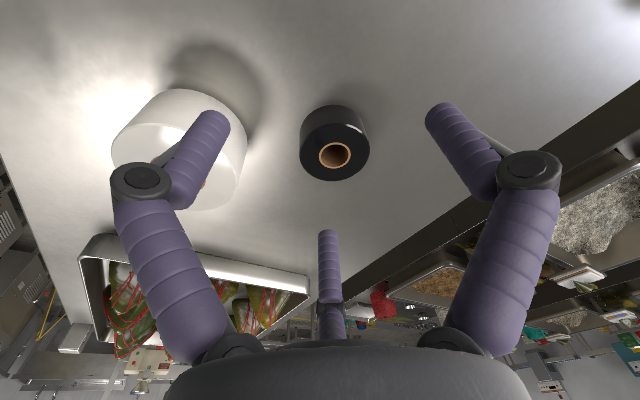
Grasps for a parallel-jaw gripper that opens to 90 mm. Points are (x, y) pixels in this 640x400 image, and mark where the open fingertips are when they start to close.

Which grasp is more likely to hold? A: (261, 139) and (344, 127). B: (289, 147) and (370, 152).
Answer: B

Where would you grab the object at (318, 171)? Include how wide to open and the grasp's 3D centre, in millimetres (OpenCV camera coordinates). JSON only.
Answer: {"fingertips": [[286, 146], [378, 130]], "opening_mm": 78, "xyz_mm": [10, -52, 203]}

